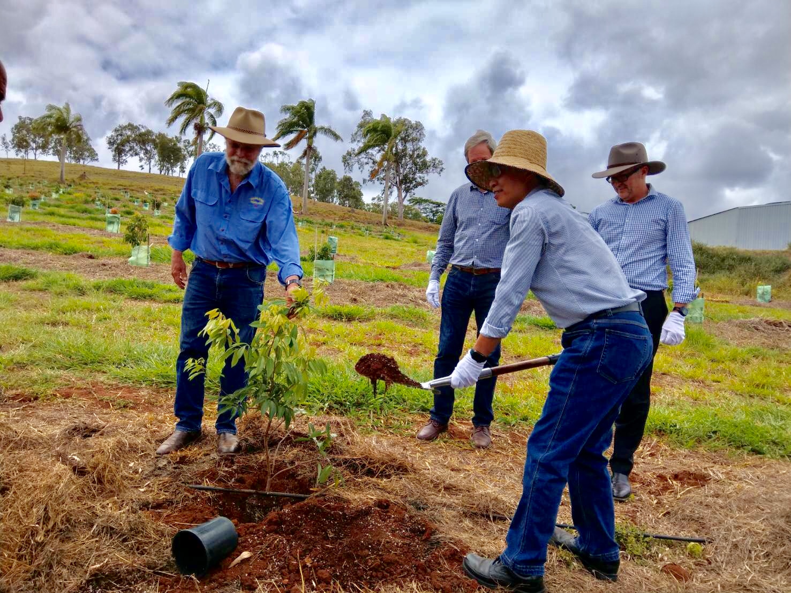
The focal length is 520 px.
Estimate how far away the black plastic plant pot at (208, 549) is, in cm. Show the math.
Edge pixels: (173, 557), (237, 534)
Physical size ≈ 27.4 cm
Apparent size = √((237 − 173)² + (557 − 534)²) = 68 px
Distance = focal length × physical size ÷ apparent size = 520 × 27.4 ÷ 68 = 209.5 cm
